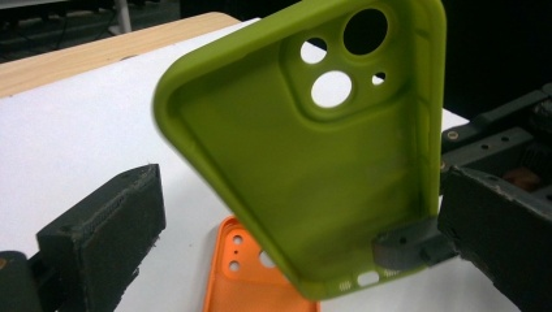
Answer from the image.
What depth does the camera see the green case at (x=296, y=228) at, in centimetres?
About 12.8 centimetres from the camera.
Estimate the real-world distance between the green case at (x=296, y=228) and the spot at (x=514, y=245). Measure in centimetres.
They're about 8.0 centimetres apart.
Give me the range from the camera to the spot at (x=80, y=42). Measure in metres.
Roughly 1.579 metres from the viewpoint.
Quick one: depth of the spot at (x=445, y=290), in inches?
9.0 inches from the camera.
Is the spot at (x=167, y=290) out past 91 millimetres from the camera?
yep
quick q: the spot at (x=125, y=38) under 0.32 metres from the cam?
nope
